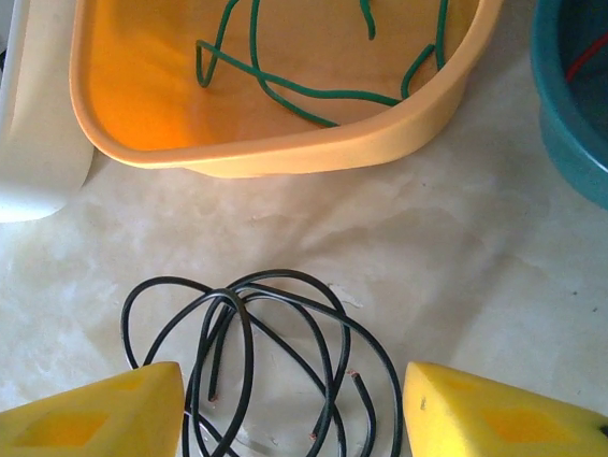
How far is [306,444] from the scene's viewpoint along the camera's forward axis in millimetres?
179

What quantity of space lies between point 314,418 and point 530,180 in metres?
0.13

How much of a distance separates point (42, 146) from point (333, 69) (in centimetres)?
14.8

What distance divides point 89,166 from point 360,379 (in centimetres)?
18.9

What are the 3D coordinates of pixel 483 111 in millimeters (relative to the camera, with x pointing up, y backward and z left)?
(48, -175, -74)

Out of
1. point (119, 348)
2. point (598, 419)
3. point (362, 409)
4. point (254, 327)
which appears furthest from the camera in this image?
point (119, 348)

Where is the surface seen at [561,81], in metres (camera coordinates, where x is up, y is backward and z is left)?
(0.036, -0.105, -0.064)

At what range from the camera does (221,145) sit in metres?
0.14

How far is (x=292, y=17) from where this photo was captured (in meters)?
0.21

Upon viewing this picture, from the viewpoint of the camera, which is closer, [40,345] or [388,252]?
[388,252]

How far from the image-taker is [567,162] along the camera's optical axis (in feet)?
0.45

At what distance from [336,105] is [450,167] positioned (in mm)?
58

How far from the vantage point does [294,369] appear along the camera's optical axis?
18.6 centimetres

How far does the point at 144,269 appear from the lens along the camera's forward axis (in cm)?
22.2

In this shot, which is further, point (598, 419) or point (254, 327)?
point (254, 327)

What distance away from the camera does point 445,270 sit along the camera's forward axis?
0.17m

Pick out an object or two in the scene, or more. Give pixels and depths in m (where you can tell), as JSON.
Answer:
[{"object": "table", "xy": [463, 262], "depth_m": 0.169}, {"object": "red cable", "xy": [597, 47]}]

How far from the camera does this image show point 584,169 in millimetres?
125
